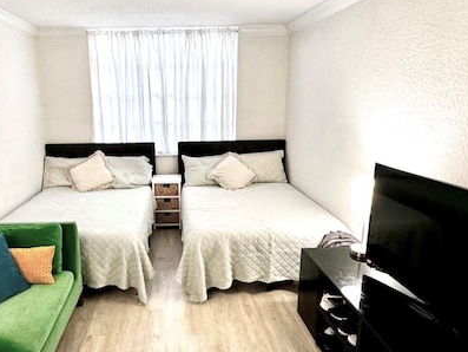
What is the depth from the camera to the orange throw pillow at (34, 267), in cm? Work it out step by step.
Edges: (9, 249), (55, 249)
Real span across the view ≈ 31.1 cm
Span in the image = 55 − 9 = 46 px
Focal length ≈ 360 px
Depth = focal length × real span / span in the image = 360 × 31.1 / 46 = 243.4 cm
